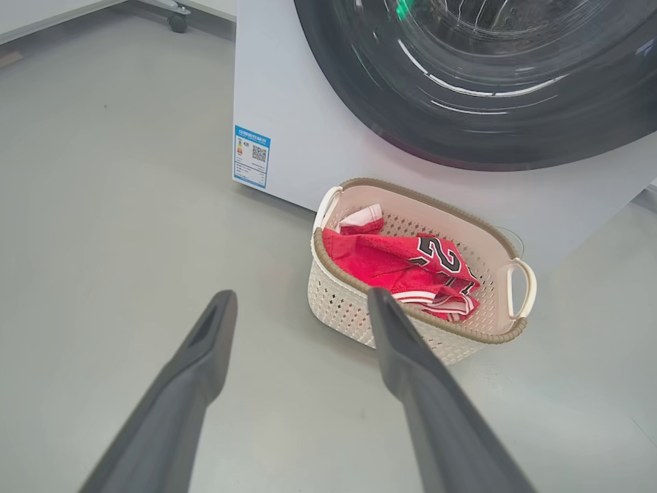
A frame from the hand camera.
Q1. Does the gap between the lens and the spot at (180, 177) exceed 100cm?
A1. No

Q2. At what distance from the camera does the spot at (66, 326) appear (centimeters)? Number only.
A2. 36.8

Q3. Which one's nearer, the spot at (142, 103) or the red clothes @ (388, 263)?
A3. red clothes @ (388, 263)

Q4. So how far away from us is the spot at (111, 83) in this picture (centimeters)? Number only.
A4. 69.1

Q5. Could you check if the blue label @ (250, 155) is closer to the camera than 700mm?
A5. Yes

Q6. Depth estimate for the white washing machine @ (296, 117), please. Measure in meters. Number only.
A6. 0.520

